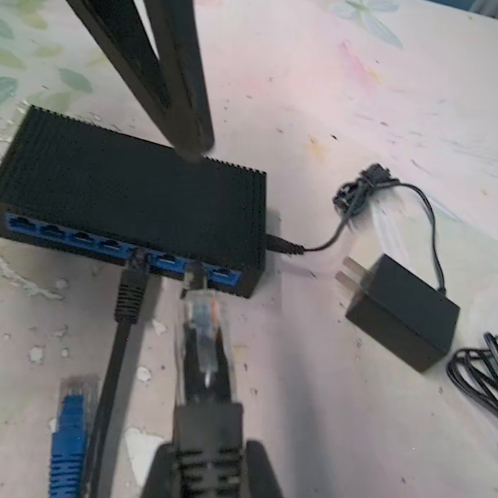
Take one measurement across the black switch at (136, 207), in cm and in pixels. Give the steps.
Real size ≈ 6.7 cm
Edges: (119, 265), (155, 143)
Apparent size = √((155 − 119)² + (265 − 143)²) = 127 px
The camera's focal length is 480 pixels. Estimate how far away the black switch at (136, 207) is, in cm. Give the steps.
Depth = focal length × real size ÷ apparent size = 480 × 6.7 ÷ 127 = 25.3 cm
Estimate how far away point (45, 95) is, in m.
0.315
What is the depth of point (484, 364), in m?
0.276
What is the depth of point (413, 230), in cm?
33.4
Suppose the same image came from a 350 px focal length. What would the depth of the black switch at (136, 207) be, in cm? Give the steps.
Depth = focal length × real size ÷ apparent size = 350 × 6.7 ÷ 127 = 18.5 cm
